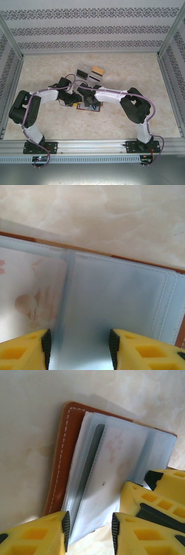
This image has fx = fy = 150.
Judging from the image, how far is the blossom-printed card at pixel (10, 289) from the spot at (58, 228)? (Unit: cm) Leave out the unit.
4.4
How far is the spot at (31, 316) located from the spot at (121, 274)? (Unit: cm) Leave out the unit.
5.7
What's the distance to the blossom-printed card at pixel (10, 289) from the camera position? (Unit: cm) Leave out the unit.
8.2
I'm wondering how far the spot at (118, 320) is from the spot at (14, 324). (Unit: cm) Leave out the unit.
6.0
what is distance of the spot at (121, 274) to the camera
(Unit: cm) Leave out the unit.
8.6
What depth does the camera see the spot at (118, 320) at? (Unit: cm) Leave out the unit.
8.9
